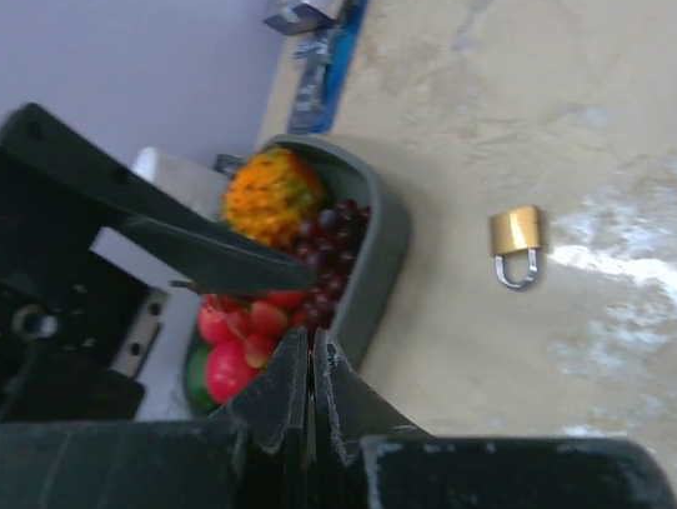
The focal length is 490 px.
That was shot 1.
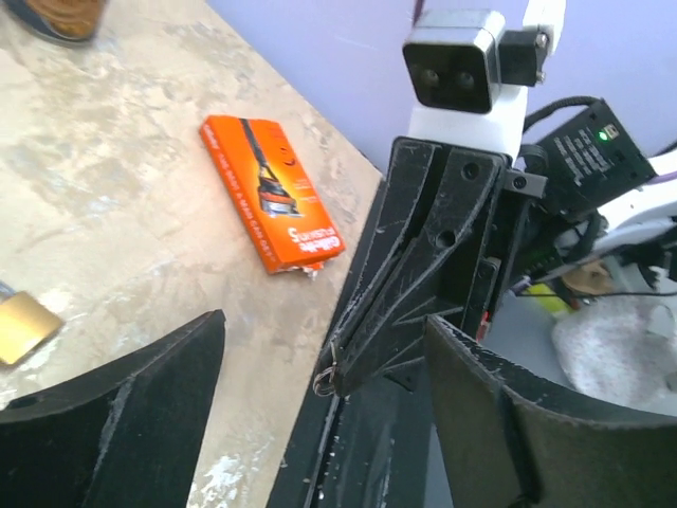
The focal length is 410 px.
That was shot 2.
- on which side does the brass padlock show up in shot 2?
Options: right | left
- left
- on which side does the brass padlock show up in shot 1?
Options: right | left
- right
